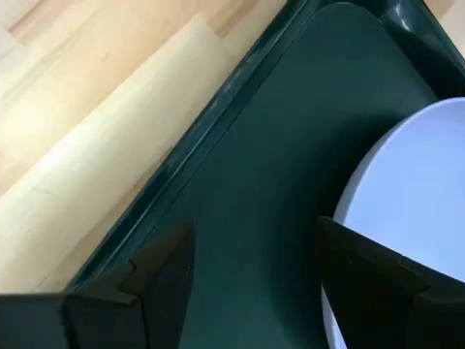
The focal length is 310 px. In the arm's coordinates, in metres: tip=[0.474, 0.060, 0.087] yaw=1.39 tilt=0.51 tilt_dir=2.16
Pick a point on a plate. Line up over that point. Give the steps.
Plate: at (454, 194)
Spot straight below the gripper: (189, 209)
Error right in the picture ≈ 0.233 m
Error up in the picture ≈ 0.004 m
Picture right, in the arm's axes = (cos(yaw), sin(yaw)) = (cos(1.39), sin(1.39)) = (0.180, 0.984)
Picture up, in the arm's axes = (-sin(yaw), cos(yaw)) = (-0.984, 0.180)
Move = error right × picture right + error up × picture up = 0.233 × (0.180, 0.984) + 0.004 × (-0.984, 0.180) = (0.038, 0.230) m
New position = tip + move = (0.474, 0.060) + (0.038, 0.230) = (0.512, 0.290) m
Distance to move = √(0.038² + 0.230²) = 0.233 m
Already lined up (within 0.02 m)? 0.233 ≥ 0.02, so no
